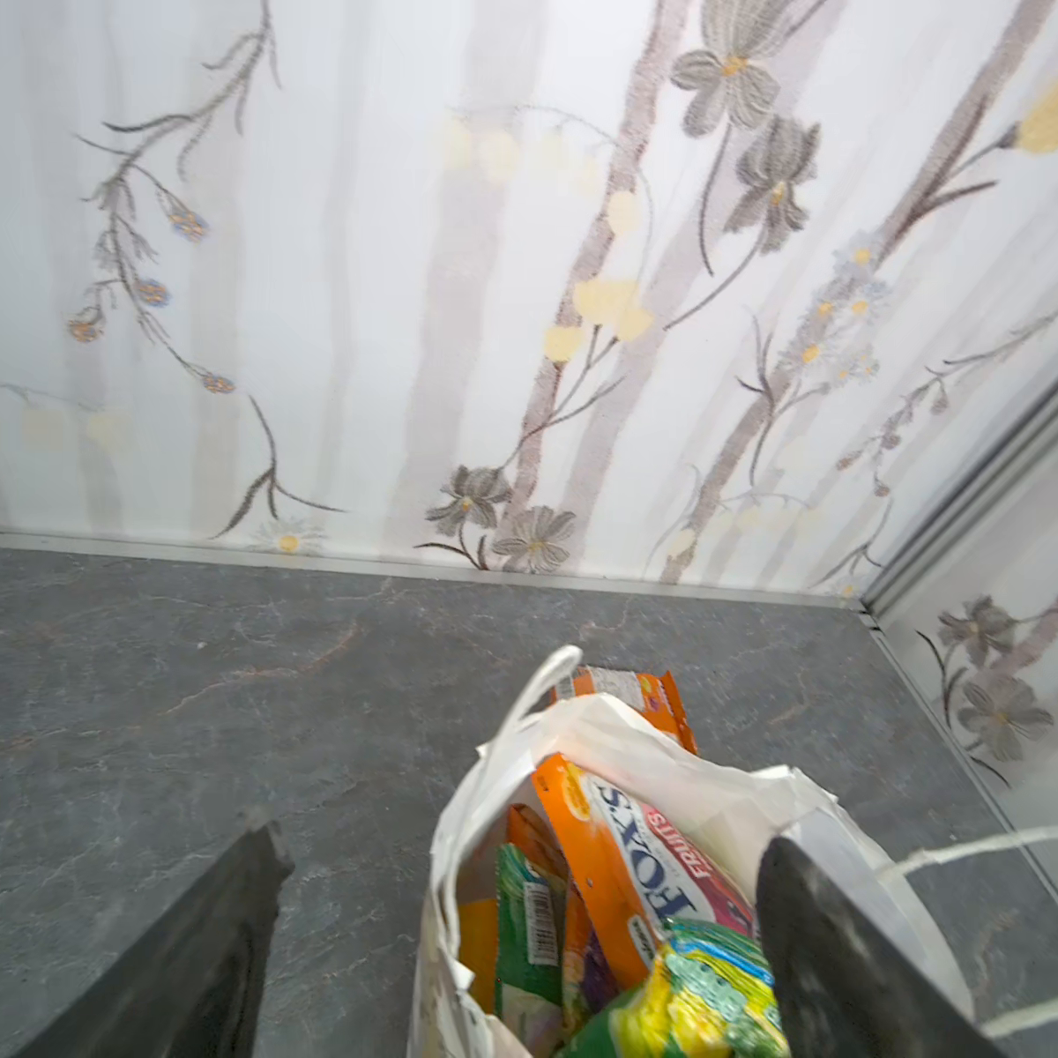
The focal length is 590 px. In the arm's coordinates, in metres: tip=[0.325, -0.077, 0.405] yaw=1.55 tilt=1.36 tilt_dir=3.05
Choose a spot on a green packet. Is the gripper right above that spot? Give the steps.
Green packet: pixel (532, 894)
Spot straight below the gripper: below the image
Offset right in the image ≈ 0.089 m
Offset up in the image ≈ 0.088 m
Image right, in the arm's axes = (cos(yaw), sin(yaw)) = (cos(1.55), sin(1.55)) = (0.021, 1.000)
Image up, in the arm's axes = (-sin(yaw), cos(yaw)) = (-1.000, 0.021)
Move = offset right * image right + offset up * image up = 0.089 * (0.021, 1.000) + 0.088 * (-1.000, 0.021) = (-0.086, 0.091) m
New position = tip + move = (0.325, -0.077) + (-0.086, 0.091) = (0.239, 0.014) m
Distance to move = sqrt((-0.086)^2 + 0.091^2) = 0.125 m
Lined up (within 0.02 m)? 0.125 >= 0.02, so no
